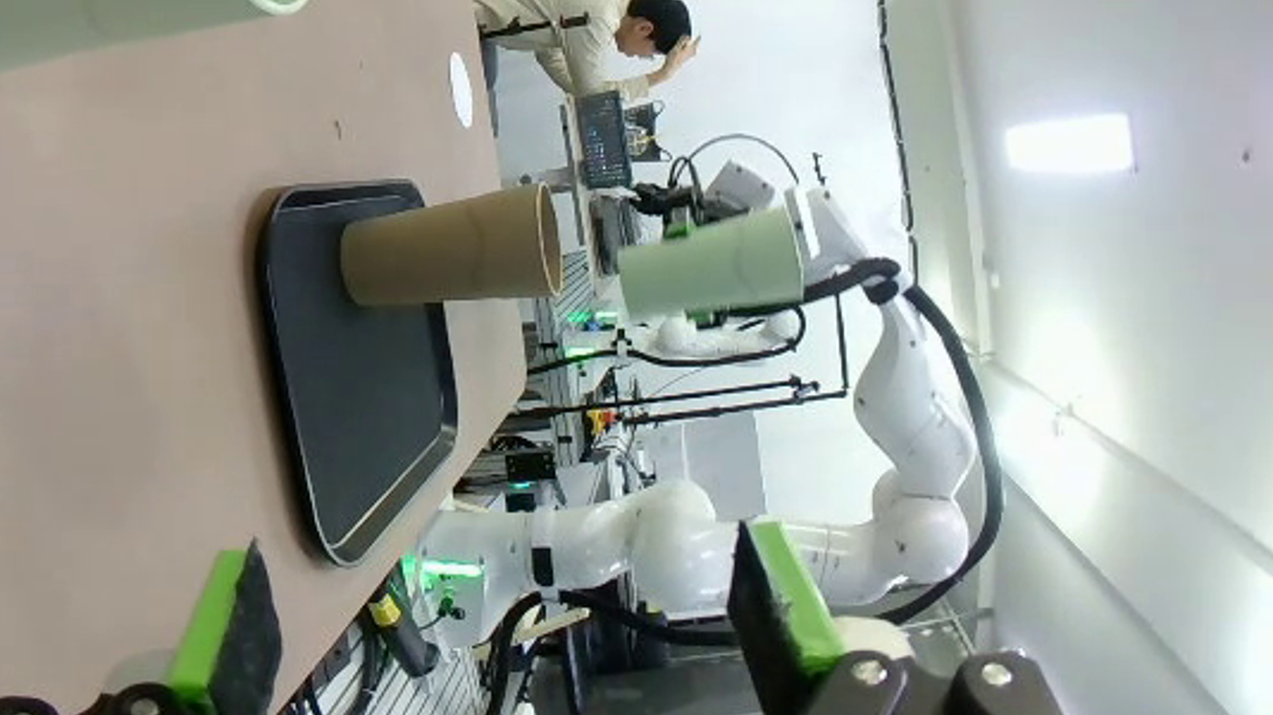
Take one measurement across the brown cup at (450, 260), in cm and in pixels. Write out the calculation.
True size: about 6.7 cm
Endpoints: (447, 205), (453, 298)
Size in pixels = sqrt((453 - 447)^2 + (298 - 205)^2) = 93 px
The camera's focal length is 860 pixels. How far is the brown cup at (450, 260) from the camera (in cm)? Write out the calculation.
Depth = focal length * true size / size in pixels = 860 * 6.7 / 93 = 62.0 cm
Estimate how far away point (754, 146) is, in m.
3.616
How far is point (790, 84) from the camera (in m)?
3.544
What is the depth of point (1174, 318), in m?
2.194
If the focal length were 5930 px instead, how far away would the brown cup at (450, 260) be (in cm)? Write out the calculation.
Depth = focal length * true size / size in pixels = 5930 * 6.7 / 93 = 427.2 cm
